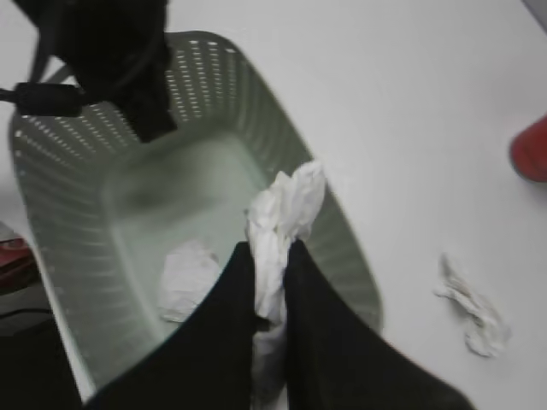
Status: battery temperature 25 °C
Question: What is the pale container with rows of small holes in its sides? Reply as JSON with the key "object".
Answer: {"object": "basket"}

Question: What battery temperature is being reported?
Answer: The battery temperature is reported as 25 °C.

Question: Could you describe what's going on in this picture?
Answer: A pale grey-green basket with perforated sides sits on a white surface, with a crumpled white piece of tissue or similar material inside it. Dark gripper parts reach into view, and another white crumpled piece is in front of them at the bottom. A further crumpled piece lies on the surface to the right, near a red object at the edge.

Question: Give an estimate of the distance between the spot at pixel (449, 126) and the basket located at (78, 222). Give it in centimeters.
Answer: Approximately 33.7 centimetres

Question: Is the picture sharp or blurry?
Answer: Rather blurry

